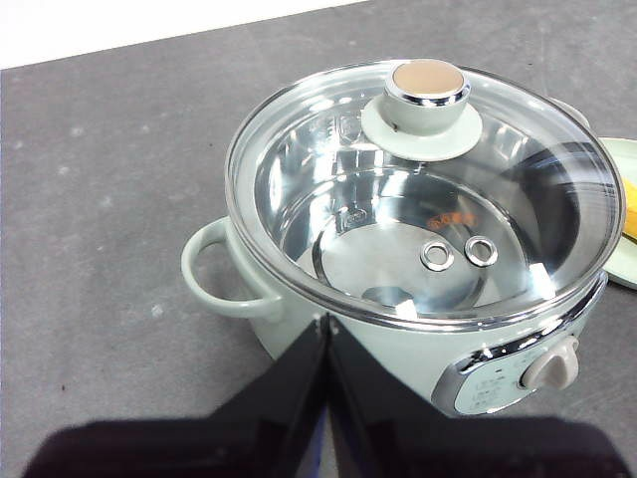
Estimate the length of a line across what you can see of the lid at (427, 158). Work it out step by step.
Physical size ≈ 14.4 cm
Endpoints: (414, 326), (435, 61)
Size in pixels = √((435 - 414)² + (326 - 61)²) = 266 px
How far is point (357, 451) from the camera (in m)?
0.08
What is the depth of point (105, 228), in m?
0.44
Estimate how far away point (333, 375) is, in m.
0.10
